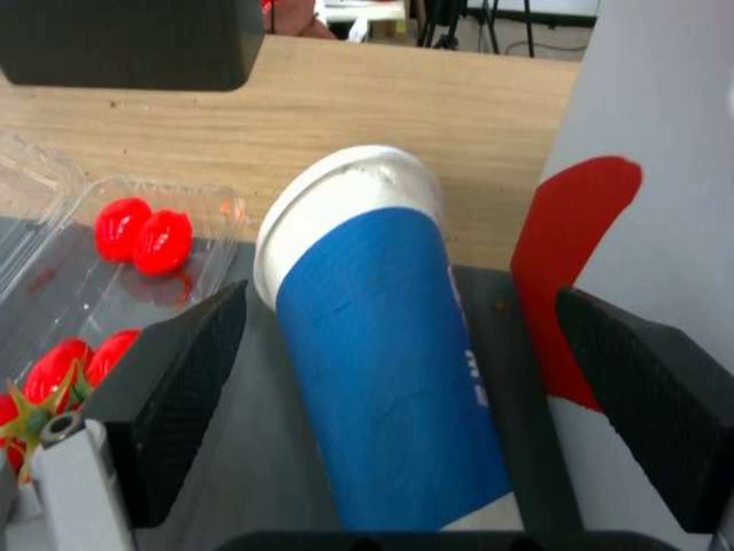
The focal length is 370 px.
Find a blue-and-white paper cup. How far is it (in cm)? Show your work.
Location: (352, 270)
Edges: (296, 371), (467, 329)
Size in the image = √((467 - 296)² + (371 - 329)²) = 176 px
Real size ≈ 6.7 cm
Depth = focal length × real size / size in the image = 370 × 6.7 / 176 = 14.1 cm
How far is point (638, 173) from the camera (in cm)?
12.2
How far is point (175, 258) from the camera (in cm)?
21.7
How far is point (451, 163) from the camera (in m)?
0.297
